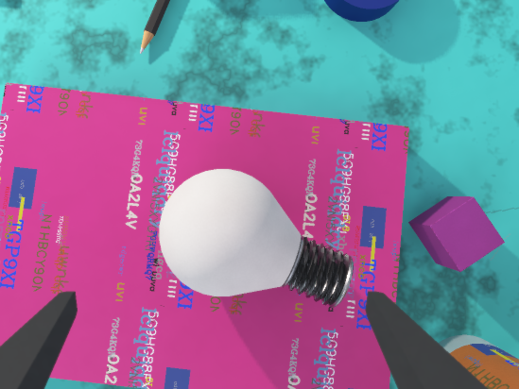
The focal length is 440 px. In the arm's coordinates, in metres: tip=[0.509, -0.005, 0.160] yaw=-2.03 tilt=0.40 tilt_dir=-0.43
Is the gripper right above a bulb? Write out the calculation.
Bulb: at (244, 242)
Going straight down, the gripper lands at: (224, 257)
Error right in the picture ~ 0.008 m
Error up in the picture ~ 0.006 m
Picture right, in the arm's axes = (cos(yaw), sin(yaw)) = (cos(-2.03), sin(-2.03)) = (-0.443, -0.896)
Picture up, in the arm's axes = (-sin(yaw), cos(yaw)) = (0.896, -0.443)
Move = error right * picture right + error up * picture up = 0.008 * (-0.443, -0.896) + 0.006 * (0.896, -0.443) = (0.002, -0.010) m
New position = tip + move = (0.509, -0.005) + (0.002, -0.010) = (0.511, -0.015) m
Length of the move = sqrt(0.002**2 + (-0.010)**2) = 0.010 m
Lined up (within 0.02 m)? 0.010 < 0.02, so yes
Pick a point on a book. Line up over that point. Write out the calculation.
Book: at (104, 245)
Going straight down, the gripper lands at: (224, 257)
Error right in the picture ~ -0.064 m
Error up in the picture ~ -0.002 m
Picture right, in the arm's axes = (cos(yaw), sin(yaw)) = (cos(-2.03), sin(-2.03)) = (-0.443, -0.896)
Picture up, in the arm's axes = (-sin(yaw), cos(yaw)) = (0.896, -0.443)
Move = error right * picture right + error up * picture up = -0.064 * (-0.443, -0.896) + (-0.002) * (0.896, -0.443) = (0.027, 0.058) m
New position = tip + move = (0.509, -0.005) + (0.027, 0.058) = (0.536, 0.053) m
Length of the move = sqrt(0.027**2 + 0.058**2) = 0.064 m
Lined up before moving (within 0.02 m)? 0.064 >= 0.02, so no
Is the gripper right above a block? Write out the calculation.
Block: at (457, 232)
Going straight down, the gripper lands at: (224, 257)
Error right in the picture ~ 0.121 m
Error up in the picture ~ 0.005 m
Picture right, in the arm's axes = (cos(yaw), sin(yaw)) = (cos(-2.03), sin(-2.03)) = (-0.443, -0.896)
Picture up, in the arm's axes = (-sin(yaw), cos(yaw)) = (0.896, -0.443)
Move = error right * picture right + error up * picture up = 0.121 * (-0.443, -0.896) + 0.005 * (0.896, -0.443) = (-0.049, -0.111) m
New position = tip + move = (0.509, -0.005) + (-0.049, -0.111) = (0.460, -0.116) m
Length of the move = sqrt((-0.049)**2 + (-0.111)**2) = 0.121 m
Lined up (within 0.02 m)? 0.121 >= 0.02, so no
